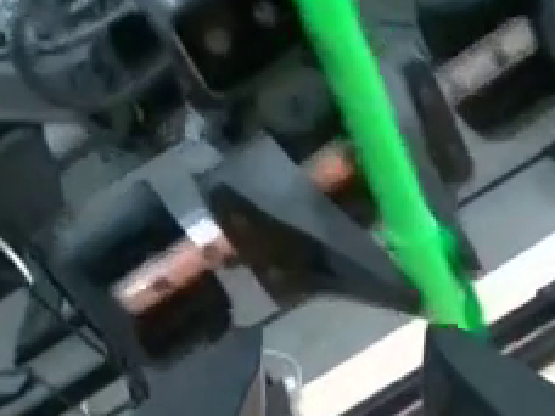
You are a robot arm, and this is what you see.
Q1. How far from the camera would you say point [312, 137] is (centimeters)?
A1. 26.7 centimeters

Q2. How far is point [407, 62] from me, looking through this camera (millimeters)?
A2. 277 millimeters

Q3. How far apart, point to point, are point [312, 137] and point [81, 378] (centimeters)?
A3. 90.5 centimeters

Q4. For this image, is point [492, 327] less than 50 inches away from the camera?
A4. yes

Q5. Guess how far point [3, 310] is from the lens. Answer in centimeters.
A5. 157.5 centimeters

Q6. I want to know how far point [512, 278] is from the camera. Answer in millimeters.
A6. 806 millimeters

